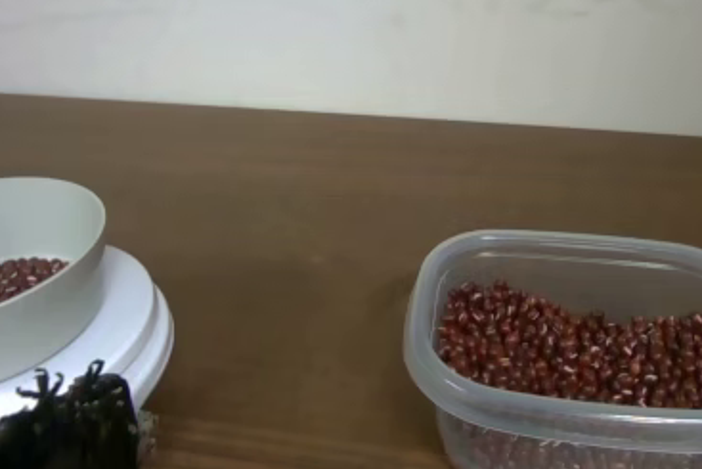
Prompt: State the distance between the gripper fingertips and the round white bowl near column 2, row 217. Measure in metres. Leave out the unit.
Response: 0.323

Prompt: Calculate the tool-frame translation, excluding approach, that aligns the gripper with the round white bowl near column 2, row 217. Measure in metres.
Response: left: 0.231; down: 0.078

